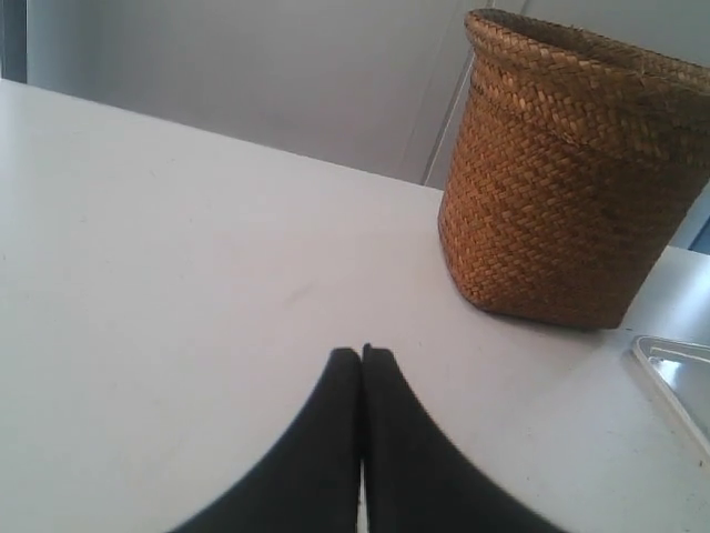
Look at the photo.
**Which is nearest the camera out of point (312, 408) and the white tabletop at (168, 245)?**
Point (312, 408)

